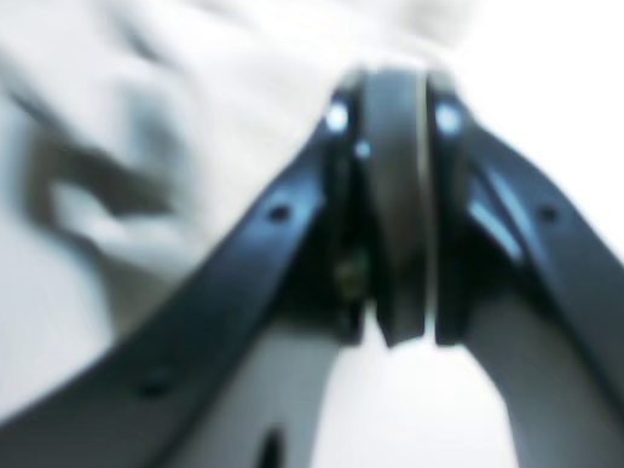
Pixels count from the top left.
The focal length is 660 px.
(1) Of the surface at 536,255 and the surface at 42,92, which sits deeper in the scene?
Solution: the surface at 42,92
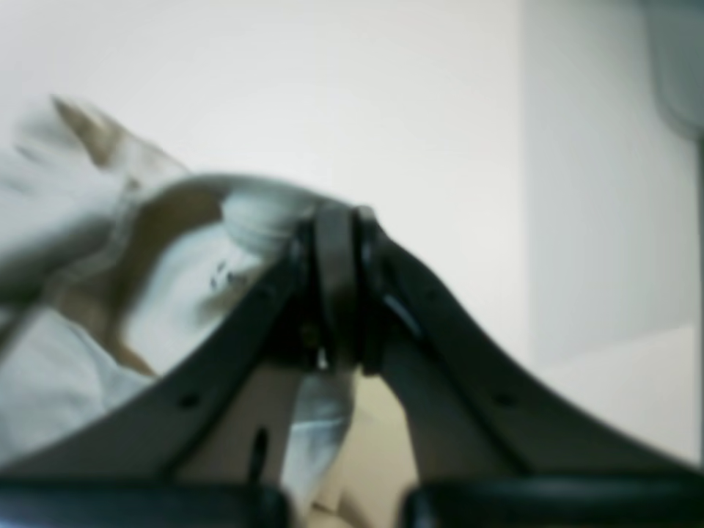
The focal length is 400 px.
(2) Of the surface at 341,474 and the surface at 515,196, which sits deeper in the scene?
Solution: the surface at 515,196
